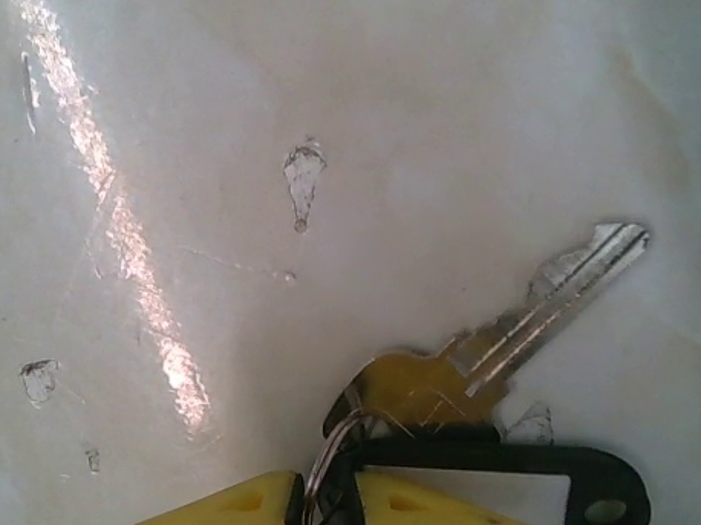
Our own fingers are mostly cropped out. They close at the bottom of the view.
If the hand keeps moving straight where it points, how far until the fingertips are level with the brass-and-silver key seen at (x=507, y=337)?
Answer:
0.6 cm
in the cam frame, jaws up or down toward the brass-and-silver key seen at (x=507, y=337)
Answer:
up
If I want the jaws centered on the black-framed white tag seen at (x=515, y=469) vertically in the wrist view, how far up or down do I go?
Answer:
0.7 cm up
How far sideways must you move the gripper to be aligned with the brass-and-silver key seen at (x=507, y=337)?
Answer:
2.6 cm to the right
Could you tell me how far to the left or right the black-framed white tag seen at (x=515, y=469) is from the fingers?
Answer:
2.8 cm to the right
